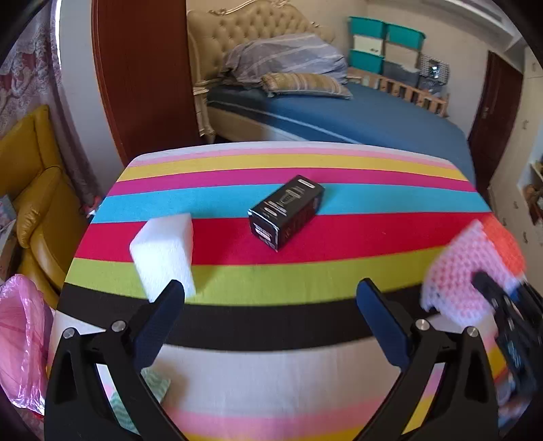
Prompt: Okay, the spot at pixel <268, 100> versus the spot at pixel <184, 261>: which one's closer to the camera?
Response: The spot at pixel <184, 261>.

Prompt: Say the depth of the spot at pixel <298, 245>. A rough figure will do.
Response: 214 mm.

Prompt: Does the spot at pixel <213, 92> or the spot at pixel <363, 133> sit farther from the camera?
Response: The spot at pixel <213, 92>.

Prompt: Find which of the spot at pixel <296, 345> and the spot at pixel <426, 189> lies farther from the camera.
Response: The spot at pixel <426, 189>.

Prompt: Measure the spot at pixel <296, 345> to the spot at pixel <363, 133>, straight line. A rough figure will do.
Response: 879 mm.

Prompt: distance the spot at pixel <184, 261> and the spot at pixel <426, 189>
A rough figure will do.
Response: 373 mm.

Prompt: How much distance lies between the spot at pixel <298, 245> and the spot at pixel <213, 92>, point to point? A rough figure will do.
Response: 1617 mm.

